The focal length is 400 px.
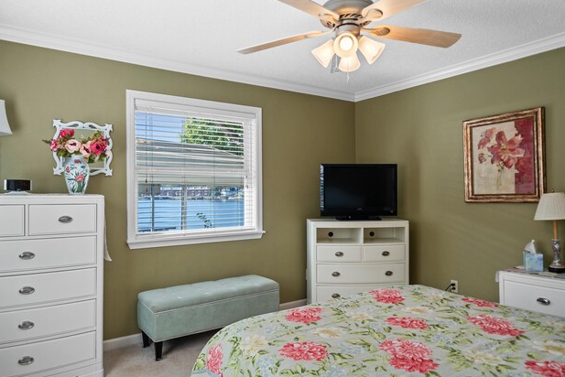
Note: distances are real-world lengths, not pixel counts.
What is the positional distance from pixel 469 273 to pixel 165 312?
282 centimetres

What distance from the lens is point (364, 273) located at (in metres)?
4.07

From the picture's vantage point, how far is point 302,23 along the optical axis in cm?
286

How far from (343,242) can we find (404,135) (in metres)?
1.39

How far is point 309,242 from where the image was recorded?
4230mm

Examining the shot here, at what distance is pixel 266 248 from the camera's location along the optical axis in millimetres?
4255

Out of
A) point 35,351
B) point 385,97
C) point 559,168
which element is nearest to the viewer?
point 35,351

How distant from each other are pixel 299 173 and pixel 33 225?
2.71 meters

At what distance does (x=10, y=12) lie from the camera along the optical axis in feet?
8.76

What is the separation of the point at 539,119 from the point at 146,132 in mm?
3380

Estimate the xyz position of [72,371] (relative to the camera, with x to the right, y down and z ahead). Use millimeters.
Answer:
(-1446, 1259, 2716)

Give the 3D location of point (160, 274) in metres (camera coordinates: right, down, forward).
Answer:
(-1.11, 0.79, 3.59)

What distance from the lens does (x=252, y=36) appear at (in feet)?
10.1

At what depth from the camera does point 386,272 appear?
13.4ft

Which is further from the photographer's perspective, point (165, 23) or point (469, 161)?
point (469, 161)

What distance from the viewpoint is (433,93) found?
4.16 m

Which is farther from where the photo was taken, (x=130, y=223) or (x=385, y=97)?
(x=385, y=97)

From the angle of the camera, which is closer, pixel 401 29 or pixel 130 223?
pixel 401 29

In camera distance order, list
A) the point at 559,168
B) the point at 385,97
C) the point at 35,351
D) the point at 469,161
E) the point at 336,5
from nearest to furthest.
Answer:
the point at 336,5
the point at 35,351
the point at 559,168
the point at 469,161
the point at 385,97

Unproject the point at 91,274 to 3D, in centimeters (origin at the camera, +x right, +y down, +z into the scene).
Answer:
(-136, 61, 280)

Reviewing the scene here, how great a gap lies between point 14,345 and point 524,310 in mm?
3083

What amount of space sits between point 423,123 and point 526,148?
110cm

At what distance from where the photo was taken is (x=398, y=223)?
13.6ft
